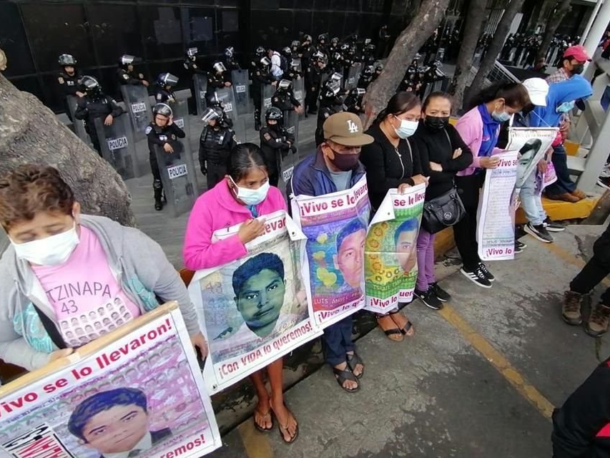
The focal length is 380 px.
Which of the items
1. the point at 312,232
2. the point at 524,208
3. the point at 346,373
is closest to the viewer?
the point at 312,232

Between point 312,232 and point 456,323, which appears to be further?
point 456,323

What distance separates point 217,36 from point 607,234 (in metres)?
11.3

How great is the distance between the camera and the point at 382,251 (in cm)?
283

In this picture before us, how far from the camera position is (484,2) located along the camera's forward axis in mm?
9545

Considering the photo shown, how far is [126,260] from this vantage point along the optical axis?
1.66m

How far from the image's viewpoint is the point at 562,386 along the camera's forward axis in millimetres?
3048

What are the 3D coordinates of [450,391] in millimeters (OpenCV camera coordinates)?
(1106, 1241, 2899)

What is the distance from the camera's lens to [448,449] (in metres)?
2.52

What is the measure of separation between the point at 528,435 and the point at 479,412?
325 mm

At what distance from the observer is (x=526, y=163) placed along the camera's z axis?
12.5ft

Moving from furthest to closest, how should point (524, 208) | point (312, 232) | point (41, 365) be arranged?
point (524, 208) → point (312, 232) → point (41, 365)

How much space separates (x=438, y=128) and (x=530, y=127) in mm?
1743

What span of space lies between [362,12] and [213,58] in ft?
27.1

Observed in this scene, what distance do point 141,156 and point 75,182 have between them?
17.2 feet

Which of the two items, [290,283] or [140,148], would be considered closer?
[290,283]

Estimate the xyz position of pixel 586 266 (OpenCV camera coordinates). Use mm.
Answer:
(2594, 346, 3524)

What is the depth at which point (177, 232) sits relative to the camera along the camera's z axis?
5.23 m

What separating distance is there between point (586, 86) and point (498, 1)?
23.0 meters

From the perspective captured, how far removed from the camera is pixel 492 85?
3470 millimetres

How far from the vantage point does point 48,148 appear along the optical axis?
2221 mm

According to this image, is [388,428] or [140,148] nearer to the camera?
[388,428]

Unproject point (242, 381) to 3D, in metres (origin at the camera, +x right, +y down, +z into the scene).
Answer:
(-0.49, 1.17, 2.90)
